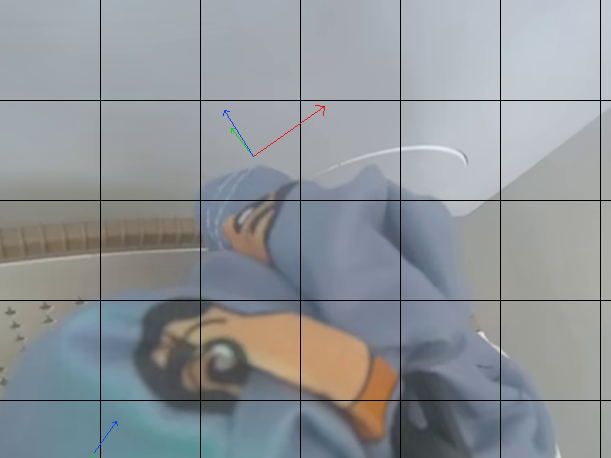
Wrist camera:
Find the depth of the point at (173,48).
8 inches
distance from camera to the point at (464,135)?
12 inches
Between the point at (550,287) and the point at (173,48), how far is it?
15 inches
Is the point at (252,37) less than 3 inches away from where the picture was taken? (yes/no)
No
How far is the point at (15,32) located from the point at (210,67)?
2 inches
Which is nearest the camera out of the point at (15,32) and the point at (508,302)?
The point at (15,32)
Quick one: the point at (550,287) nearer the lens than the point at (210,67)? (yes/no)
No
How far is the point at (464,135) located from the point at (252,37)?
5 inches
